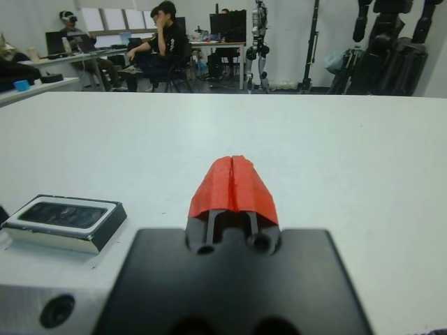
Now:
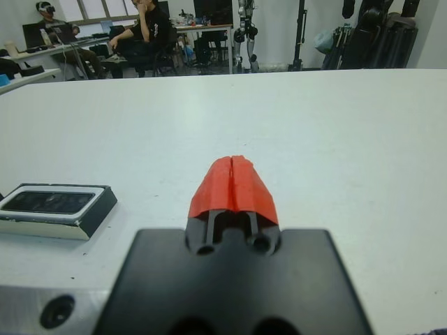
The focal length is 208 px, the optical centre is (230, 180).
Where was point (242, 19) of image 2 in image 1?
[255, 38]
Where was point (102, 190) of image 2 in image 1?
[114, 206]
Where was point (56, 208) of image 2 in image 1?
[71, 221]
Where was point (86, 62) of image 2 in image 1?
[103, 71]
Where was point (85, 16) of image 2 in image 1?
[106, 27]
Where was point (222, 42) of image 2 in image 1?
[234, 58]
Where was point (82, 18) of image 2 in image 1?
[102, 29]
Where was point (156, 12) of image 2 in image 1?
[174, 28]
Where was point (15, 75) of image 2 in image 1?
[35, 81]
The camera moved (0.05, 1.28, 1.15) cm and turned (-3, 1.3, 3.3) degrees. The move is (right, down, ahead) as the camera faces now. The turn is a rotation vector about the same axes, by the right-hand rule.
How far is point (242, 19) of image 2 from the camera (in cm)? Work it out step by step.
Same point in image 1: (255, 38)
Lens distortion: small
Corrected for the turn = (255, 38) rotated by (3, -1.3, -3.3) degrees = (242, 21)
Parallax in y = 21 - 19 = 2 px, too small to triangulate
Depth ≈ 207.7 cm
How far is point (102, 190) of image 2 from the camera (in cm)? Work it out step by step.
Same point in image 1: (114, 206)
Lens distortion: small
Corrected for the turn = (114, 206) rotated by (3, -1.3, -3.3) degrees = (110, 202)
Parallax in y = 202 - 190 = 12 px
Pixels from centre = 202 - 180 = 22 px
Depth = (focal length × move down - pixels from centre × move ahead) / parallax = (208 × 1.28 - 22 × 1.15) / 12 = (266.24 - 25.3) / 12 = 240.94 / 12 = 20.1 cm
